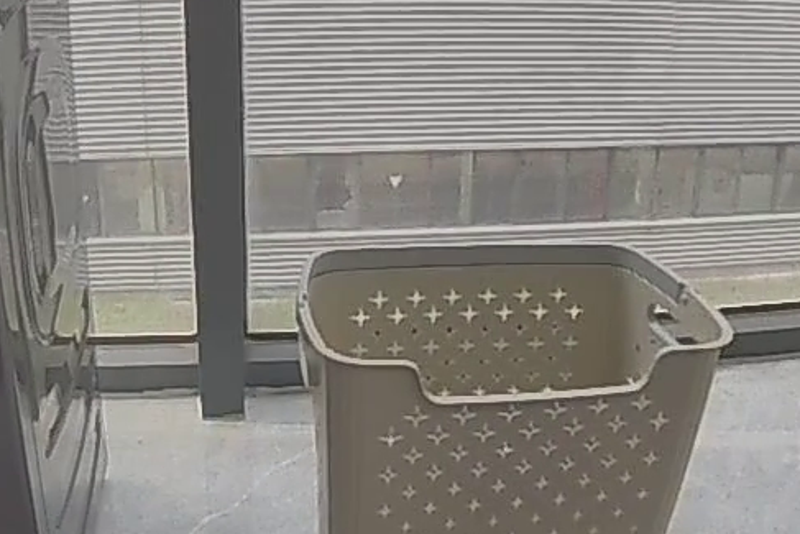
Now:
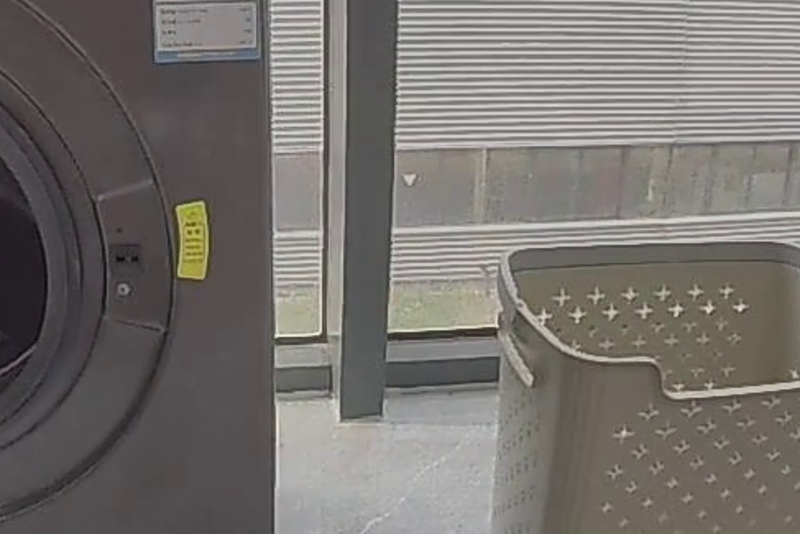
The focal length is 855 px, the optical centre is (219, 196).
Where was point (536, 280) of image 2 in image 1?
[349, 281]
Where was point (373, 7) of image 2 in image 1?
[213, 11]
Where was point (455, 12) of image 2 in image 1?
[307, 14]
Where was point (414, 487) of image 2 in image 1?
[257, 486]
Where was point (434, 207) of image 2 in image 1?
[295, 209]
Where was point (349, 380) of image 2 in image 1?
[208, 379]
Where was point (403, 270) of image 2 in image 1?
[267, 271]
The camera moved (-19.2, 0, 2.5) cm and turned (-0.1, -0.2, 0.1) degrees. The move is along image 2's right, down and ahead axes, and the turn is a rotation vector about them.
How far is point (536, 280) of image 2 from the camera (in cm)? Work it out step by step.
Same point in image 1: (349, 281)
Lens distortion: too large to triangulate
Estimated depth ≈ 87.1 cm
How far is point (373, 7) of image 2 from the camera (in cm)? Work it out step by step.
Same point in image 1: (213, 11)
Lens distortion: small
Corrected for the turn = (213, 11) rotated by (0.1, 0.2, -0.1) degrees = (216, 9)
Disparity in x = 216 - 373 = -157 px
Pixels from centre = 216 - 219 = -3 px
Depth = (focal length * move right - pixels from centre * move ahead) / disparity = (855 * (-19.2) - (-3) * 2.5) / (-157) = (-16416 - (-7.5)) / (-157) = -16408.5 / (-157) = 104.5 cm
